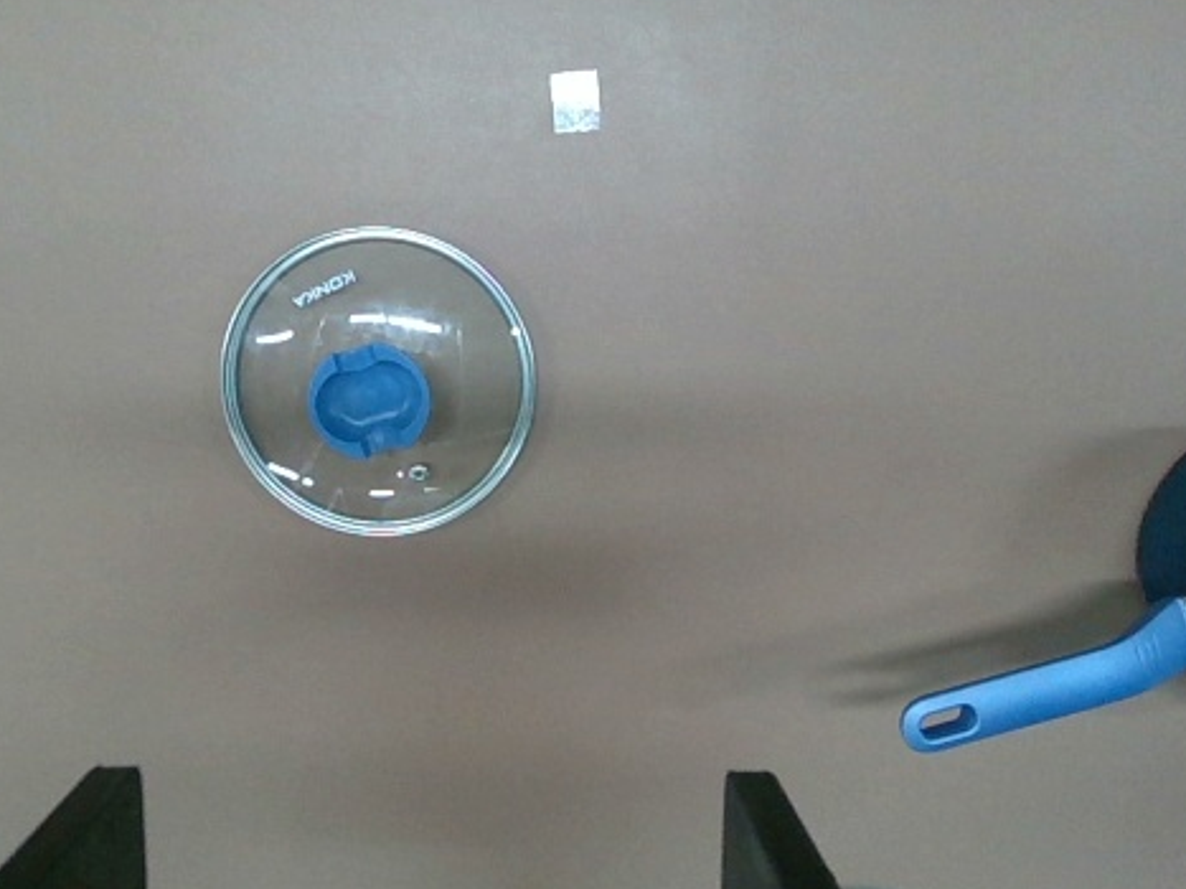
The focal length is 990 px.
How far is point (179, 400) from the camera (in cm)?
54.6
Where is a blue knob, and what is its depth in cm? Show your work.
Pixel: (372, 392)
Opposite edges: (311, 417), (428, 384)
Size in the image = sqrt((428 - 311)^2 + (417 - 384)^2) = 122 px
Physical size: about 6.1 cm
Depth = focal length * physical size / size in the image = 990 * 6.1 / 122 = 49.5 cm
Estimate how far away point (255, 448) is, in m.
0.547
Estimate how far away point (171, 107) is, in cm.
51.5
